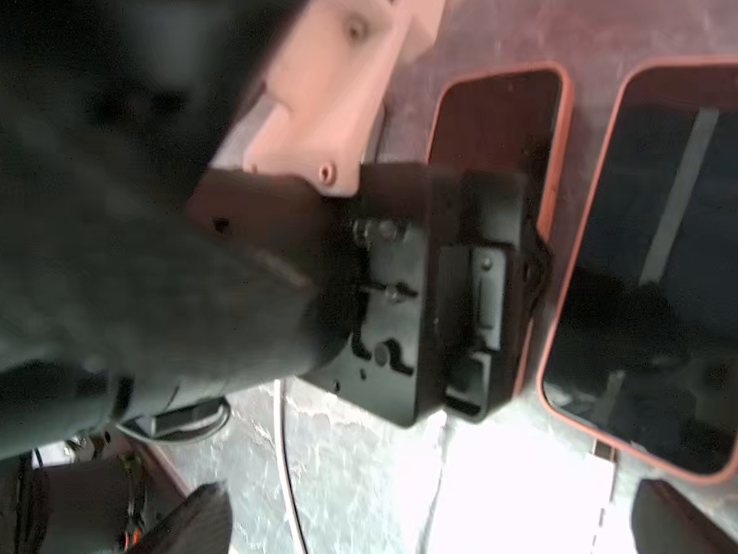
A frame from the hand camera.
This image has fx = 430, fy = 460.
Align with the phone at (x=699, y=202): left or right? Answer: right
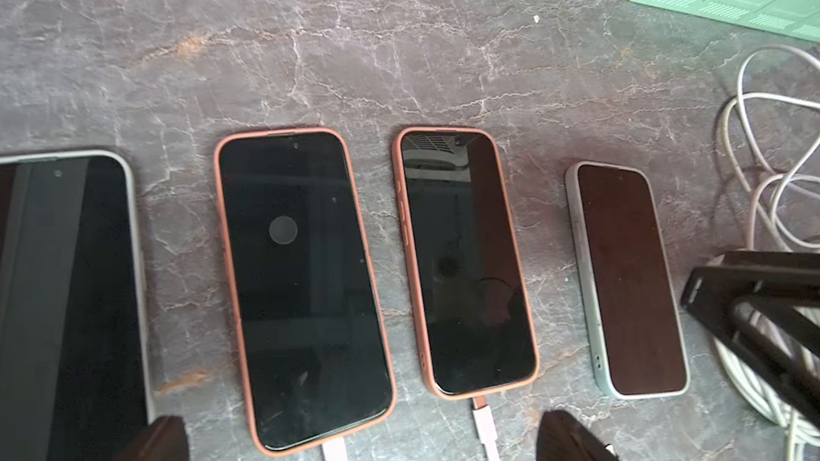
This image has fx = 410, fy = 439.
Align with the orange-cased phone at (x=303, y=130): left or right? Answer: left
